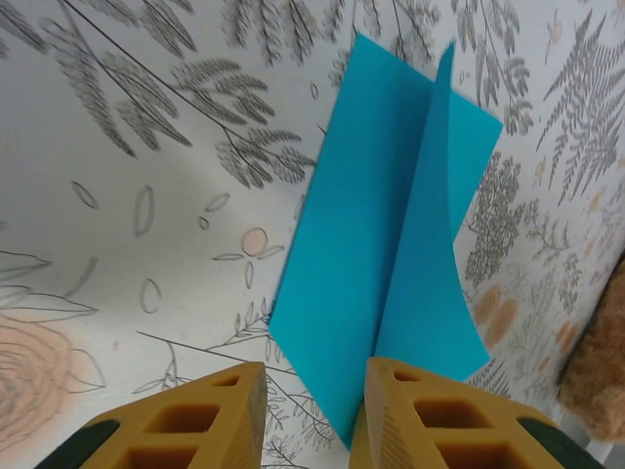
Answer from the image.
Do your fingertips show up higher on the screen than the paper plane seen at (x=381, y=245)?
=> no
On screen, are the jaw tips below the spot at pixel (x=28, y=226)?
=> yes
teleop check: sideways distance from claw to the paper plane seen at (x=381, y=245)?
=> 3 centimeters to the right
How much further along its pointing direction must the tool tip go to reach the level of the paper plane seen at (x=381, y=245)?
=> around 7 centimeters
